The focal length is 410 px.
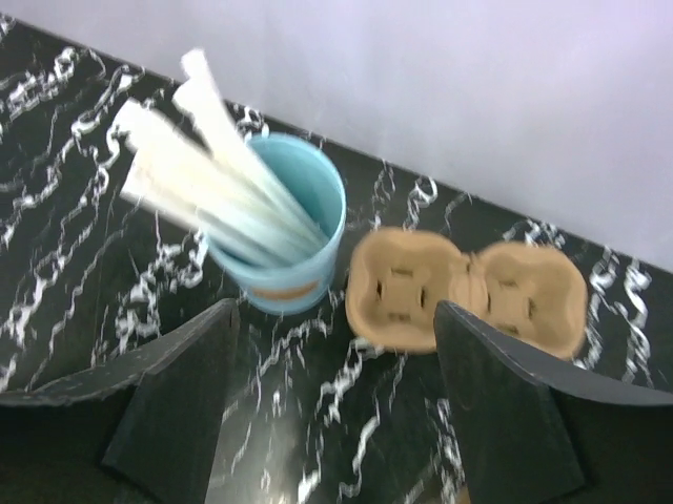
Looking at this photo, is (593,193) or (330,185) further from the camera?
(593,193)

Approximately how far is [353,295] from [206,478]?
0.831 feet

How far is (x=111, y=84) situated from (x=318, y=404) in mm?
435

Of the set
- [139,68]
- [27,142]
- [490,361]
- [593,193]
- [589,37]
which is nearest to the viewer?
[490,361]

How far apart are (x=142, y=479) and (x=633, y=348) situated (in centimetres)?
50.2

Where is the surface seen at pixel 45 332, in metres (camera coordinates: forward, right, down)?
(0.399, -0.289, 0.074)

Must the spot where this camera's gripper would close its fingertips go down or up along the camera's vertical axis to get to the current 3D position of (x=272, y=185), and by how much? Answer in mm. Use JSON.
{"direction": "up", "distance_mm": 74}

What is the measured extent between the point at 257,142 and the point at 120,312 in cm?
23.8

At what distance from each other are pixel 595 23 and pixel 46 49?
0.572 m

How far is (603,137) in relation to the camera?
1.061 ft

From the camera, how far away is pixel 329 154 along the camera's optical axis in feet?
1.558

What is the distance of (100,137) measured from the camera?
462 millimetres

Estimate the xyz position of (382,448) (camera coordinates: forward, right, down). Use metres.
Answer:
(0.390, 0.040, 0.183)

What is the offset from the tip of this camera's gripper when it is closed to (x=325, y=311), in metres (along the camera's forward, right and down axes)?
(0.274, -0.014, 0.037)

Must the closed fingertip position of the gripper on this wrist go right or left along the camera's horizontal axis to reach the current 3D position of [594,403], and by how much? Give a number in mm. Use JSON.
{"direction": "right", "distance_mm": 38}

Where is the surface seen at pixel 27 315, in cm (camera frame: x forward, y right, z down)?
(40.2, -30.9, 5.8)

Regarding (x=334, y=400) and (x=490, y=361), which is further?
(x=334, y=400)

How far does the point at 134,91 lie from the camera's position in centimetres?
48.1

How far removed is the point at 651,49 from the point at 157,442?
326 mm

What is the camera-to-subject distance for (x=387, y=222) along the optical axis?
1.494 feet

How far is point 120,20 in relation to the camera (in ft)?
1.379

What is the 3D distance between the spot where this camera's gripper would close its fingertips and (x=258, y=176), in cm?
17.5

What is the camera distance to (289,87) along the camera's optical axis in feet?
1.375

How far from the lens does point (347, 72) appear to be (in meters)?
0.366

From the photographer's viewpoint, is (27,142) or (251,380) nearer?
(251,380)

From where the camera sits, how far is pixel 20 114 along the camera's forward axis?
0.463m

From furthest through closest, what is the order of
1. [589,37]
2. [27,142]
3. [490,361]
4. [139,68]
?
[139,68], [27,142], [589,37], [490,361]
